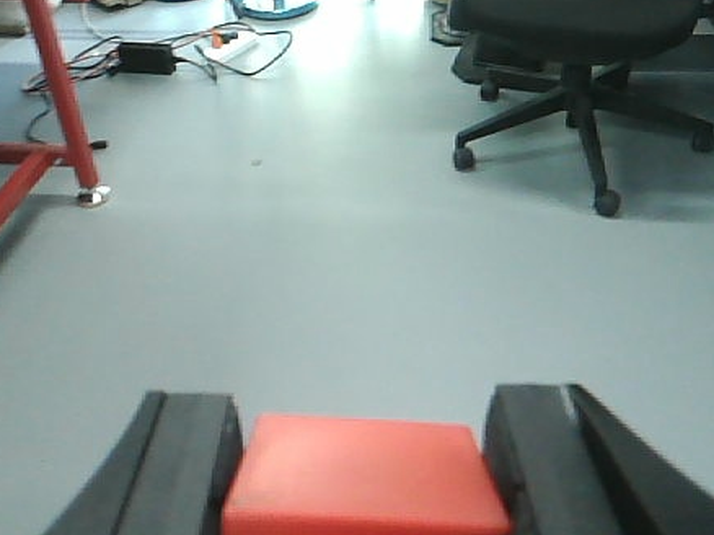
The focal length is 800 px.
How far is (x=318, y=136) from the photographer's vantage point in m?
2.134

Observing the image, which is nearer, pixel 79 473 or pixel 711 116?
pixel 79 473

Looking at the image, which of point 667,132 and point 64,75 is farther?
point 667,132

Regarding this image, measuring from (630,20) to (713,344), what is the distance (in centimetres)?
64.0

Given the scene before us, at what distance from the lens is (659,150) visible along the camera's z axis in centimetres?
199.3

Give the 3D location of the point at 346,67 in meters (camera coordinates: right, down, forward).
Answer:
(-0.033, -0.620, 2.447)

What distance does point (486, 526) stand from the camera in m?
0.091

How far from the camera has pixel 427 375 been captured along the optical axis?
1.454 meters

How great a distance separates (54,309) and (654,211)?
130.7 cm

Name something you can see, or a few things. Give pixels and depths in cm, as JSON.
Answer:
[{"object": "magnetic block", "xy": [365, 527], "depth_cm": 9.0}]

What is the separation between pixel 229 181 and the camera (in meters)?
1.983

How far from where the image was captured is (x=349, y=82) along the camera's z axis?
2368mm

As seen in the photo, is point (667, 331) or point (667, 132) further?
point (667, 132)

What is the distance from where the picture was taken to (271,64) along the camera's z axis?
2.493 m

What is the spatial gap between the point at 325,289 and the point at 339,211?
10.78 inches

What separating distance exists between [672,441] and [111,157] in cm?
150.7

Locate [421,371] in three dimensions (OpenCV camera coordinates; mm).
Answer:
(116, 186, 1465)

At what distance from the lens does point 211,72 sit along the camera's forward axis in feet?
8.114
